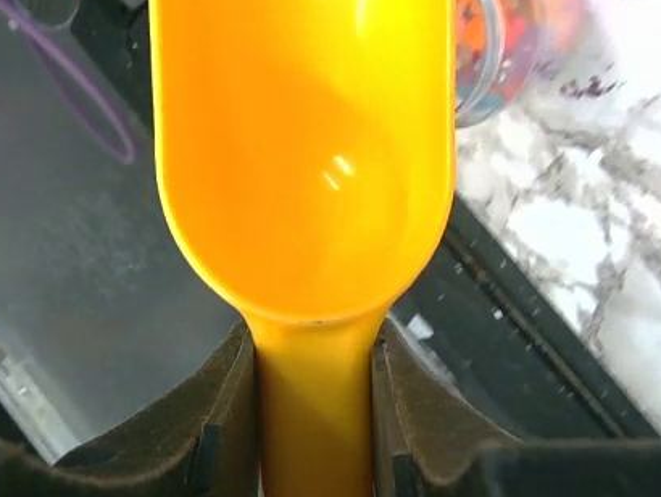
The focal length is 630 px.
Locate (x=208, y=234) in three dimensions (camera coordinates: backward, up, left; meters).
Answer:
(-0.128, 0.003, 0.024)

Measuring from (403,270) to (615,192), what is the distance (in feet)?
0.777

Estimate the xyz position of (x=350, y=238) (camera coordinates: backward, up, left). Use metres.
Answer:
(-0.133, 0.002, -0.004)

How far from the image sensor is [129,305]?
1.852 ft

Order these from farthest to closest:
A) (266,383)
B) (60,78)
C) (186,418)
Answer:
(60,78) > (266,383) > (186,418)

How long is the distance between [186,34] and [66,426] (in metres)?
0.674

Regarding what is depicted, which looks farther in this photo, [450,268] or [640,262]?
[450,268]

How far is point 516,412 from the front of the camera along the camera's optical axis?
0.393 meters

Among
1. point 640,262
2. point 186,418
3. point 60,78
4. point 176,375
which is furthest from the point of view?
point 176,375

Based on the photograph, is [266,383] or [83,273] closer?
[266,383]

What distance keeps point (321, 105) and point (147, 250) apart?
1.364 ft

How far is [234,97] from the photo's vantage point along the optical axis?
13.5 centimetres

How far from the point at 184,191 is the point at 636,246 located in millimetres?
270

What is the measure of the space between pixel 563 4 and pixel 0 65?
46.8 centimetres

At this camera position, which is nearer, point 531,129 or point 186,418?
point 186,418

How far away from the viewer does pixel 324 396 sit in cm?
12.3

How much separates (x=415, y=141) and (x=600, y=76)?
21.6cm

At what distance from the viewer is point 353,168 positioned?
5.45 inches

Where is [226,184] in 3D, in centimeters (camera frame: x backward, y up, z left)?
(-13.4, 1.3, 2.2)

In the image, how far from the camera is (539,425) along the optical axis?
0.388 m

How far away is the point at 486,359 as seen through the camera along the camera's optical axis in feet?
1.287

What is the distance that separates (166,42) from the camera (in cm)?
12.5

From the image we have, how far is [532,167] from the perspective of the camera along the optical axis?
1.104 ft
